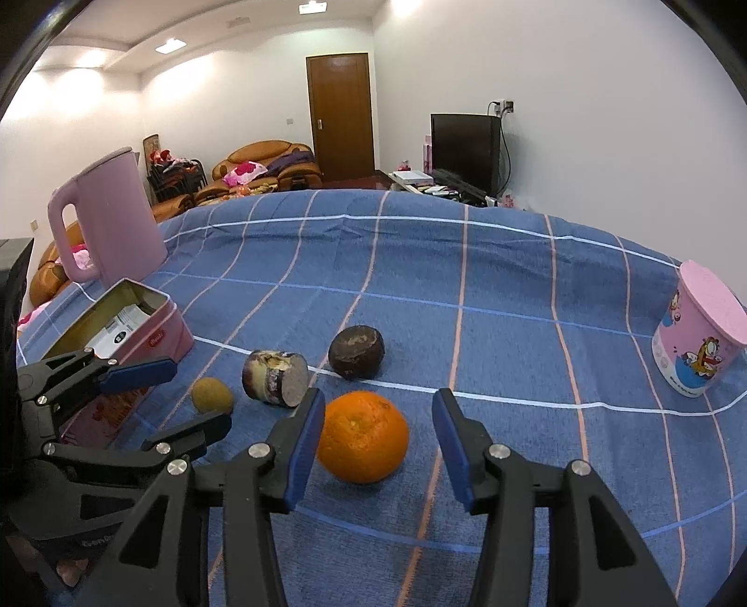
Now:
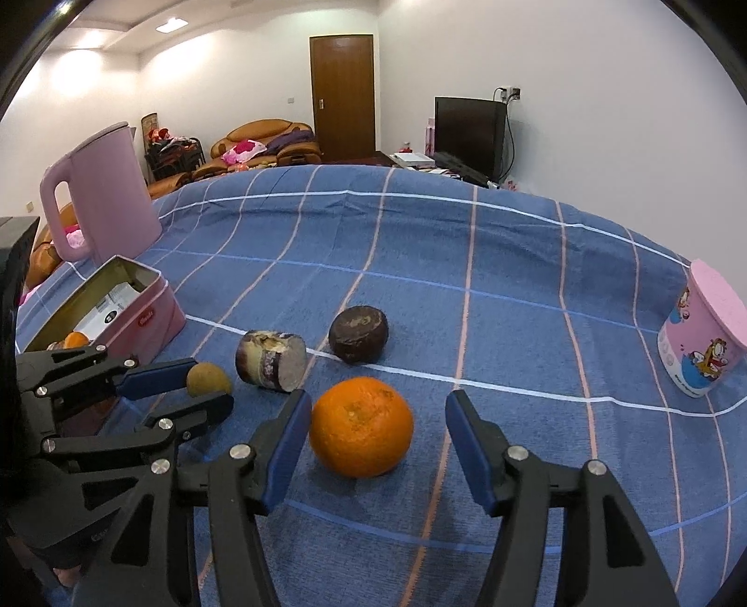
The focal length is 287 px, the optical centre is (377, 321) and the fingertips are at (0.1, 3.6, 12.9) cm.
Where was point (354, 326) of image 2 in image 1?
[352, 344]
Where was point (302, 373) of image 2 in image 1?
[304, 389]
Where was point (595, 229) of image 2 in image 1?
[584, 239]
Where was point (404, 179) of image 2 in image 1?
[398, 201]
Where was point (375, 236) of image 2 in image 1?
[372, 258]
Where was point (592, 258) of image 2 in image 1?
[582, 269]
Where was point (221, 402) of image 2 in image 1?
[221, 423]
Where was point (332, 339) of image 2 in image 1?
[332, 357]
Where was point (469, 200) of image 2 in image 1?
[461, 219]
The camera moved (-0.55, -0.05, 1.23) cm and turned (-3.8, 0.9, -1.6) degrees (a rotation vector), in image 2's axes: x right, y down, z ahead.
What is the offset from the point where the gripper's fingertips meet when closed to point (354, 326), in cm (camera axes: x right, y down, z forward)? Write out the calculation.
Same point in image 1: (352, 344)
Lens distortion: small
With the camera's turn undone = (352, 344) rotated by (3.8, -0.9, 1.6) degrees = (347, 324)
Shift in x = 347 − 354 = -7 px, too small to triangulate
Depth ≈ 16.8 cm
Right of the camera = (x − centre x) × depth ÷ focal length = (354 − 377) × 16.8 ÷ 287 = -1.3 cm
Down from the camera = (y − centre y) × depth ÷ focal length = (326 − 321) × 16.8 ÷ 287 = 0.3 cm
Offset = (right, down, depth) − fingertips = (-1.3, 0.3, 16.8) − (0.1, 3.6, 12.9) = (-1.4, -3.3, 3.9) cm
Between the fingers? no
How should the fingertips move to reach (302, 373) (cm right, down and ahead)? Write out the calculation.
Same point in image 1: (304, 389)
Lens distortion: small
With the camera's turn undone = (304, 389) rotated by (3.8, -0.9, 1.6) degrees = (299, 367)
Shift in y = 367 − 373 = -6 px, too small to triangulate
Depth ≈ 16.4 cm
Right of the camera ≈ -4.4 cm
Down from the camera ≈ 3.1 cm
Offset = (right, down, depth) − fingertips = (-4.4, 3.1, 16.4) − (0.1, 3.6, 12.9) = (-4.5, -0.5, 3.5) cm
Between the fingers? no
